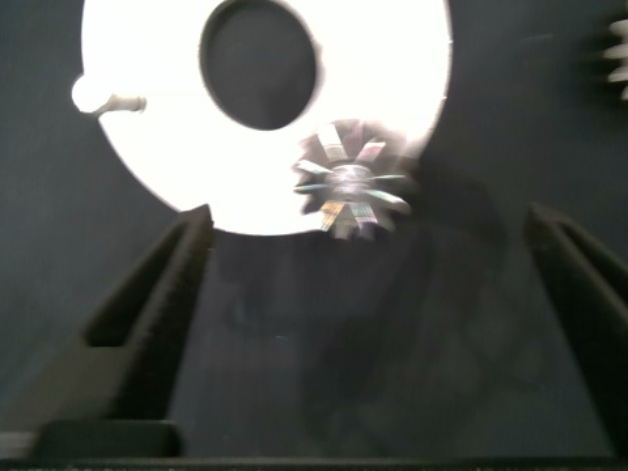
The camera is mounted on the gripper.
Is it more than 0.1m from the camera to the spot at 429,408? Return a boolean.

True

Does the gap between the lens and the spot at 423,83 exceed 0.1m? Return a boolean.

True

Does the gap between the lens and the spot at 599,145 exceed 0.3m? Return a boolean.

False

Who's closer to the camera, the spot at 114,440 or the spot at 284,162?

spot at 114,440

